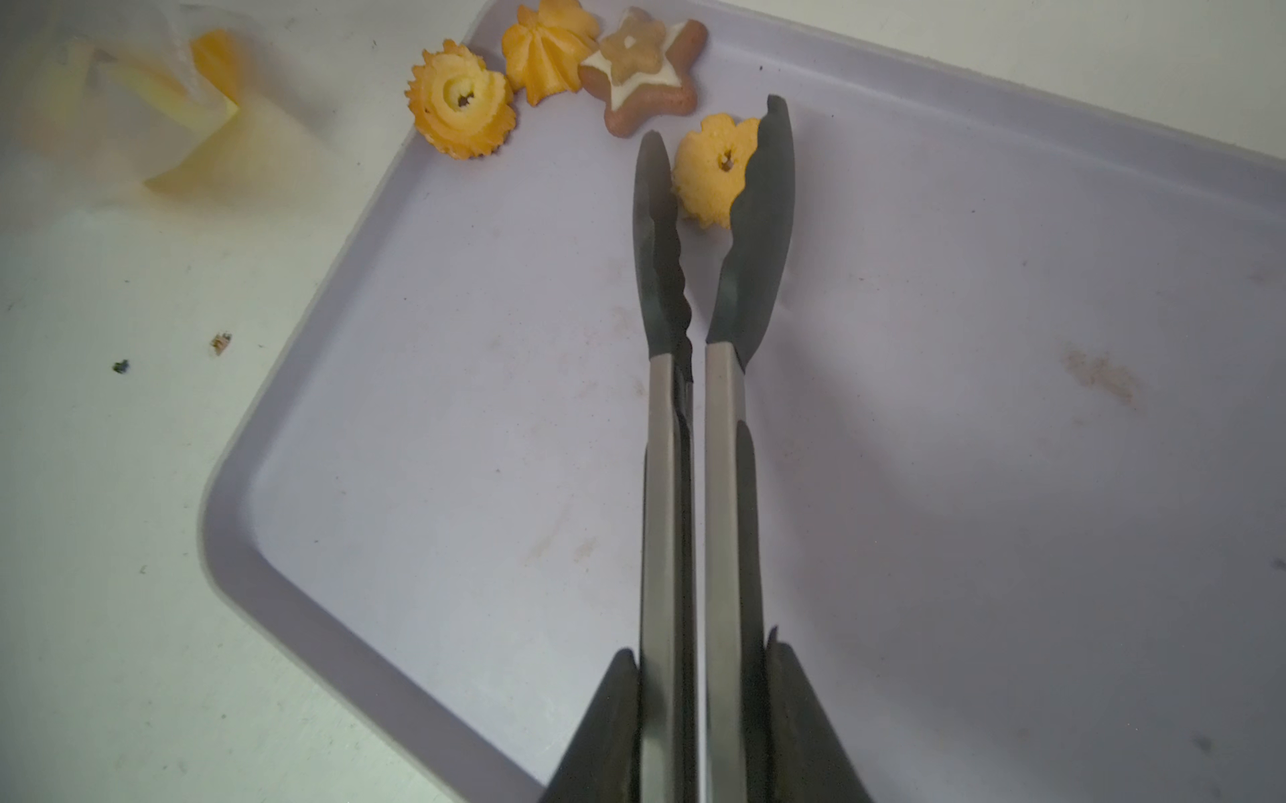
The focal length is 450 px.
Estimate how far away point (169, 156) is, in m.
0.234
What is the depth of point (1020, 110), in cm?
16.4
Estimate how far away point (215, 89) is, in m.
0.233
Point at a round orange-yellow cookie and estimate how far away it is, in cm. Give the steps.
Location: (712, 157)
Edges: (695, 217), (727, 114)
Size in pixels = sqrt((727 - 695)^2 + (217 - 114)^2) = 108 px
Actual size ≈ 3.9 cm
Distance from the camera = focal length * actual size / size in pixels = 450 * 3.9 / 108 = 16.2 cm
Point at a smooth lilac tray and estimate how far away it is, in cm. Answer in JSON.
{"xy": [1015, 383], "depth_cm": 14.7}
